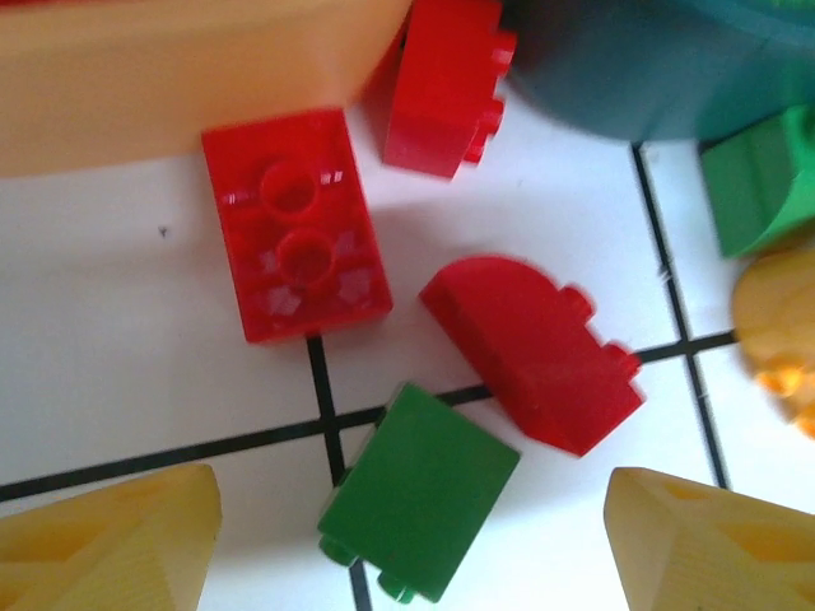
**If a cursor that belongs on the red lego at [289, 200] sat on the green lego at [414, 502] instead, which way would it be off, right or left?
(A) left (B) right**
B

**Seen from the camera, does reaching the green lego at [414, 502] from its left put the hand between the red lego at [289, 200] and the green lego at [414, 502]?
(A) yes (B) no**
A

